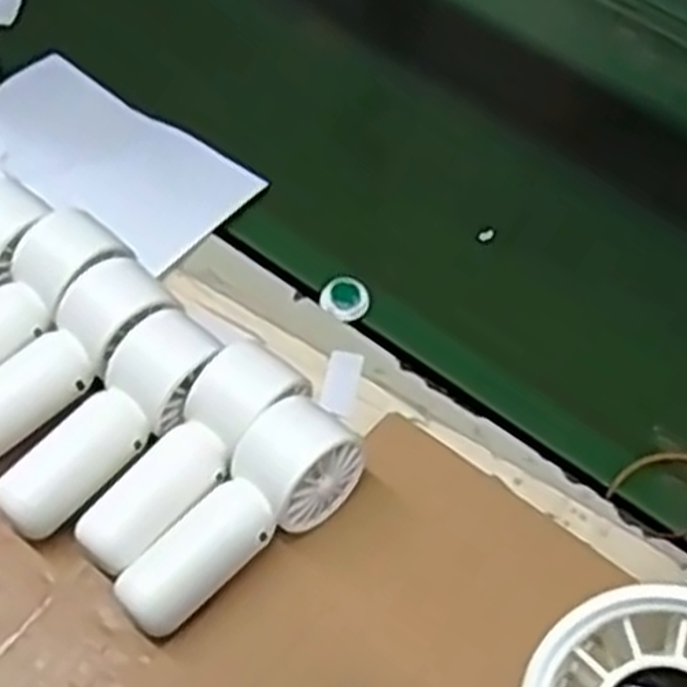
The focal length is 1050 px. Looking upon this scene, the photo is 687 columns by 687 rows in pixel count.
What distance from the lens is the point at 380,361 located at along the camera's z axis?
1.610ft

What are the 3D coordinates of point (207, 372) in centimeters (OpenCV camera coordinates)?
(-5.5, 1.2, 42.5)

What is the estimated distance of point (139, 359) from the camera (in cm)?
43.3

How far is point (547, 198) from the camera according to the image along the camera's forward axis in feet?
2.618

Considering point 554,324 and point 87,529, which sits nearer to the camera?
point 87,529

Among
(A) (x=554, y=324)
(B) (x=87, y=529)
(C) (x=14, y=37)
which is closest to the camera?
(B) (x=87, y=529)

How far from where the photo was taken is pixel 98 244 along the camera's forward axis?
0.462 metres

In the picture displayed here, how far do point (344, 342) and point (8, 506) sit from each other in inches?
6.74

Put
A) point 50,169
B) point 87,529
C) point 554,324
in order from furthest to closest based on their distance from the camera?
point 554,324 > point 50,169 > point 87,529

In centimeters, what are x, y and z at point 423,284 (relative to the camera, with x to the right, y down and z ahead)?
(6.2, -4.5, 82.6)

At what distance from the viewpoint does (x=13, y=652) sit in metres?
0.397

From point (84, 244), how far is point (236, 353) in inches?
3.56

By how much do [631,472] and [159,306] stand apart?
0.722 feet

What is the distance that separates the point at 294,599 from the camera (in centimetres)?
41.4

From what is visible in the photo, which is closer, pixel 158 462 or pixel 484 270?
pixel 158 462

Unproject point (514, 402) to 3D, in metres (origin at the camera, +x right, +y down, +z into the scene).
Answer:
(0.138, 0.049, 0.842)

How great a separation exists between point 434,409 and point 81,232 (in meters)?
0.175

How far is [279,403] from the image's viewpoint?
0.414 m

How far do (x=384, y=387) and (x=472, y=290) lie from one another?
0.360m

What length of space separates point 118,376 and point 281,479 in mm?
86

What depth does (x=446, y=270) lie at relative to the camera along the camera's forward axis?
32.49 inches

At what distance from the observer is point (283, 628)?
0.408 meters

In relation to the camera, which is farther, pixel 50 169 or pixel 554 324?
pixel 554 324
